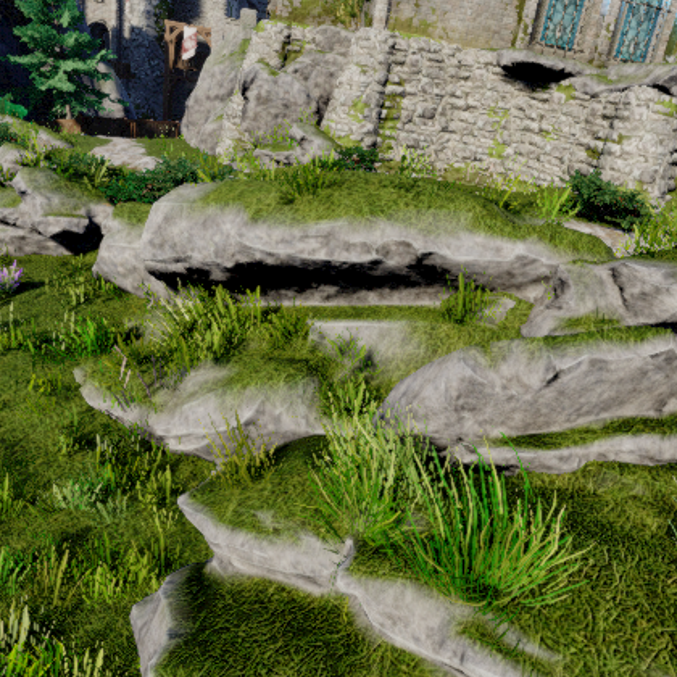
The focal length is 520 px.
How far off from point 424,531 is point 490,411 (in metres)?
1.27

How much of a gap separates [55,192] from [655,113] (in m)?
14.9

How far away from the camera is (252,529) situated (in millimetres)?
4549

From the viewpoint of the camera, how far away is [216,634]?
3866 millimetres

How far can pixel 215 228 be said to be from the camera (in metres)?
7.98

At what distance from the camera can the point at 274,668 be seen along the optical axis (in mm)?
3433

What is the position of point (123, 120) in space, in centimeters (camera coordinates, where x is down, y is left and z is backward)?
(-1221, 1188, -2789)

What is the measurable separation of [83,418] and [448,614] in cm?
610

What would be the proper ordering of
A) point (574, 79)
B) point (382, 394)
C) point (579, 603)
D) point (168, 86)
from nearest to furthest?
point (579, 603) → point (382, 394) → point (574, 79) → point (168, 86)

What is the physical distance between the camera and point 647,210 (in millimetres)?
12608

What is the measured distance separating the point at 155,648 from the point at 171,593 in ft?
1.51

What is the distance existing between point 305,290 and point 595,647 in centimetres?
611

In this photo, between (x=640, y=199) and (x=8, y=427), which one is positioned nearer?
(x=8, y=427)

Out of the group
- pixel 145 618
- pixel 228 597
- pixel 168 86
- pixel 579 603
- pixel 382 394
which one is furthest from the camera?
pixel 168 86

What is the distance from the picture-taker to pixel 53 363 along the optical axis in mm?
8441

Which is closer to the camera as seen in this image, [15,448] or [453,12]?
[15,448]

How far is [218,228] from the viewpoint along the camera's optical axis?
26.1 feet

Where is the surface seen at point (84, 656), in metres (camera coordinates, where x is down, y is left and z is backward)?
(2.77, 2.23, -5.14)

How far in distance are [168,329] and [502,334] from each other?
5315mm

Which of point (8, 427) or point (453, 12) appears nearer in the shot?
point (8, 427)

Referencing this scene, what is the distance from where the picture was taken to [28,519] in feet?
20.8

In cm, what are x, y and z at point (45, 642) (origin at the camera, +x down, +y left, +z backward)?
(267, 261, -521)

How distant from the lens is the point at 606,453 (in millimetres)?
4438
